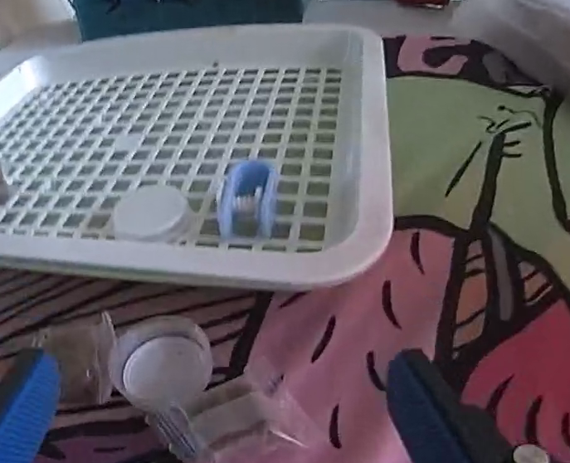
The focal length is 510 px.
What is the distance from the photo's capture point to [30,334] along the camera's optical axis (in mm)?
215

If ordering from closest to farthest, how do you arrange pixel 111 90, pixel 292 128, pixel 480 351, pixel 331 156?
pixel 480 351 < pixel 331 156 < pixel 292 128 < pixel 111 90

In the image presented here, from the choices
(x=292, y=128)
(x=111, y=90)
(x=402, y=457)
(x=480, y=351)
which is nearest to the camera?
(x=402, y=457)

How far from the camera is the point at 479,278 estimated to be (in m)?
0.217

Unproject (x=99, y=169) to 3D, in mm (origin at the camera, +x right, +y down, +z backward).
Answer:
(-112, -37, -293)

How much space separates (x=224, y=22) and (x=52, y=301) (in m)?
0.372

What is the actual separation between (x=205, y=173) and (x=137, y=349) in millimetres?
113

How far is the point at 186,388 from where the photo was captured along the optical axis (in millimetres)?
189

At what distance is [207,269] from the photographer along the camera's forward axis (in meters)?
0.188

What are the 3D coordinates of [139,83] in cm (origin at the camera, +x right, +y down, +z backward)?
(-11.3, -11.7, -37.8)

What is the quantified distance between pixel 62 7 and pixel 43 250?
70.6cm

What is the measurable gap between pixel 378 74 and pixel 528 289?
0.159m

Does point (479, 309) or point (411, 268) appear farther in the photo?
point (411, 268)

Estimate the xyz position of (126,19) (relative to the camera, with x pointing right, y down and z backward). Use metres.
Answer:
(-0.171, -0.235, -0.508)

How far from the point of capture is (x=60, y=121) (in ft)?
1.141

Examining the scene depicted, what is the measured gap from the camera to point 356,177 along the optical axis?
22.9 cm

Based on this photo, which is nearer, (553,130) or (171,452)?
(171,452)

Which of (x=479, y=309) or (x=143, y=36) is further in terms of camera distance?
(x=143, y=36)

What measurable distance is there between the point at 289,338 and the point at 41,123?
270 mm

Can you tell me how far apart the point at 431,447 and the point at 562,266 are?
0.163 m

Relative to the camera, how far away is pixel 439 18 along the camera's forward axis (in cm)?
47.4

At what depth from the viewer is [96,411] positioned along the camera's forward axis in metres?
0.183

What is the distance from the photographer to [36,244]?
204 millimetres
